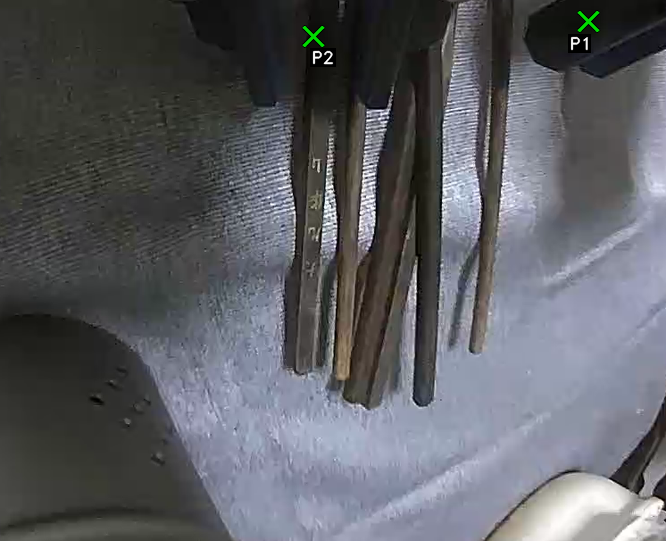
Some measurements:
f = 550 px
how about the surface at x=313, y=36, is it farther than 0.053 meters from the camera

yep

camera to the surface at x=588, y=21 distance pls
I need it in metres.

roughly 0.126 meters

